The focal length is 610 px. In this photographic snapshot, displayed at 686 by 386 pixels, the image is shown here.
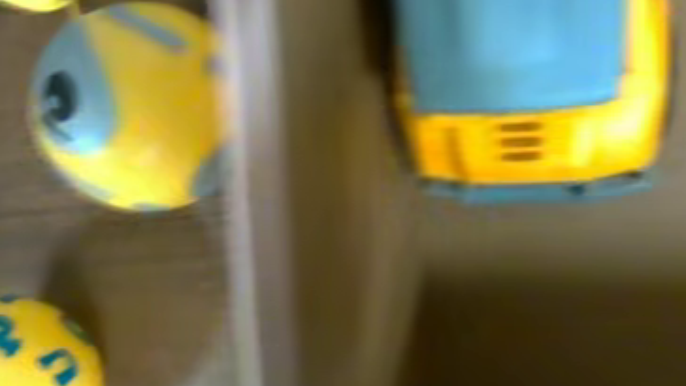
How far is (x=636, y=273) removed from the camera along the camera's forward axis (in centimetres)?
16.6

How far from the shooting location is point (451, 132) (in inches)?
4.93

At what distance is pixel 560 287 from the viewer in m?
0.17

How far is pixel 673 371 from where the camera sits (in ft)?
0.54

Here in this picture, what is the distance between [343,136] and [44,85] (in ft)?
0.28

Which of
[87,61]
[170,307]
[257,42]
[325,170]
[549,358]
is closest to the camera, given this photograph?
[257,42]

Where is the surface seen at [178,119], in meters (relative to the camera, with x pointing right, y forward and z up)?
(-0.043, 0.162, 0.019)

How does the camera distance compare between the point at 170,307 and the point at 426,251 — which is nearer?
the point at 426,251

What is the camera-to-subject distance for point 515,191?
0.486 feet

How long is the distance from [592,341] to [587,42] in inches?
3.93

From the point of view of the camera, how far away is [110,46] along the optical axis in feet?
0.52

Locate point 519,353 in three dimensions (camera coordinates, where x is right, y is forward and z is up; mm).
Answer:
(53, 178, -48)

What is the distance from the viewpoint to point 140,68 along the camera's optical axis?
15.7 centimetres

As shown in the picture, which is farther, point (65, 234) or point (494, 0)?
point (65, 234)

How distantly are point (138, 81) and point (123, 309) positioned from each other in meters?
0.10

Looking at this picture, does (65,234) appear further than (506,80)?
Yes

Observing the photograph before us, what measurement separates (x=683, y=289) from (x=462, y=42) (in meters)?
0.10

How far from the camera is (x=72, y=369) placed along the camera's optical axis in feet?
0.66

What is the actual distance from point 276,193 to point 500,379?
11.6cm

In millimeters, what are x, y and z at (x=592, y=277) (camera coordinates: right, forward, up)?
(71, 170, -24)

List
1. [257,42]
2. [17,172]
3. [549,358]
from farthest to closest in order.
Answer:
[17,172]
[549,358]
[257,42]

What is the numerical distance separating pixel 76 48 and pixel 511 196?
11.6 centimetres

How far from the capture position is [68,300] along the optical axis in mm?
237
